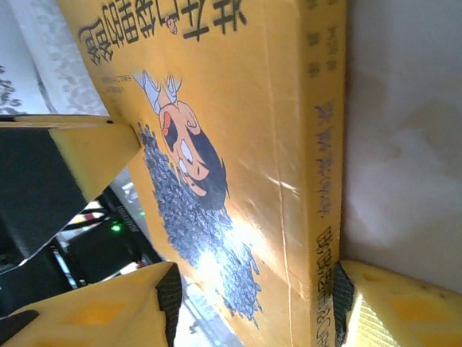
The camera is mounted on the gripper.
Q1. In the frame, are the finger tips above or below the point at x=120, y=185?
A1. Below.

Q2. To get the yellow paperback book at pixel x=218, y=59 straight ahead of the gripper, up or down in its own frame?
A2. Up.

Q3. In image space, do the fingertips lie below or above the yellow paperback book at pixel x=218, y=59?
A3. Below.

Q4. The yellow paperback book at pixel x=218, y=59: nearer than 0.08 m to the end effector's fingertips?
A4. Yes.

